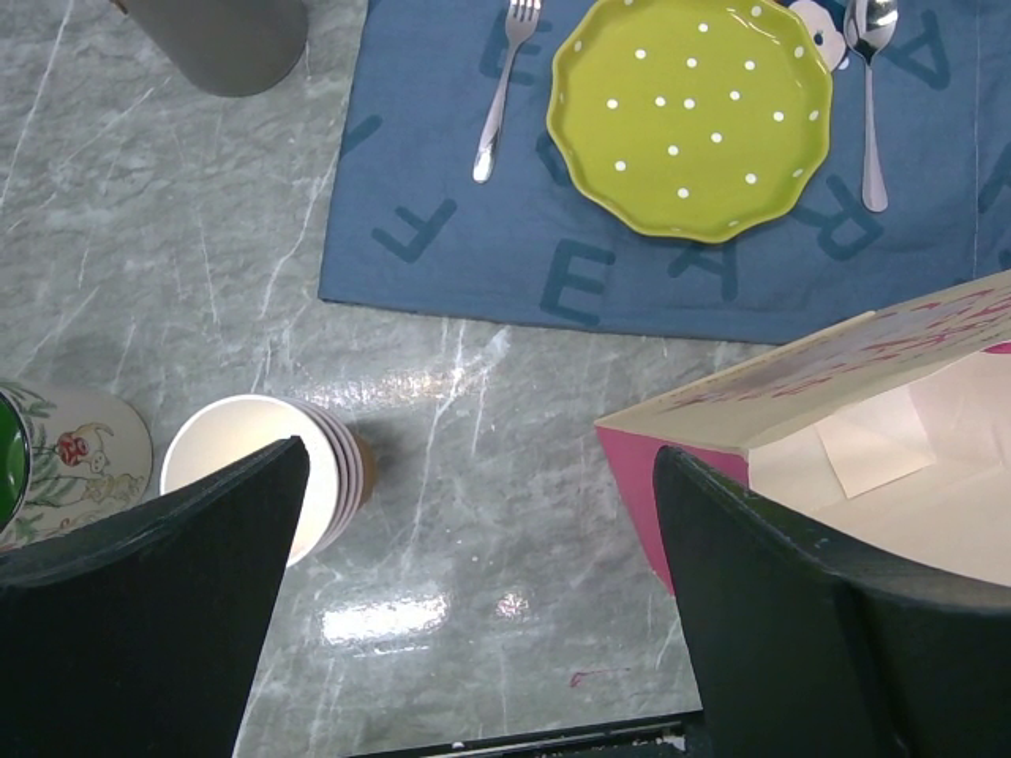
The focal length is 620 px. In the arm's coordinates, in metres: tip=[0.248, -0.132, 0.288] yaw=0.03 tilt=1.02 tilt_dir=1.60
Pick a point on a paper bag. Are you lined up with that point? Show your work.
Paper bag: at (869, 425)
Going straight down, the gripper lands at: (493, 464)
Offset right in the image ≈ 0.257 m
Offset up in the image ≈ 0.029 m
Image right, in the arm's axes = (cos(yaw), sin(yaw)) = (cos(0.03), sin(0.03)) = (1.000, 0.030)
Image up, in the arm's axes = (-sin(yaw), cos(yaw)) = (-0.030, 1.000)
Move = offset right × image right + offset up × image up = 0.257 × (1.000, 0.030) + 0.029 × (-0.030, 1.000) = (0.256, 0.037) m
New position = tip + move = (0.248, -0.132) + (0.256, 0.037) = (0.504, -0.095) m
Length of the move = √(0.256² + 0.037²) = 0.259 m
Lined up (within 0.02 m)? 0.259 ≥ 0.02, so no
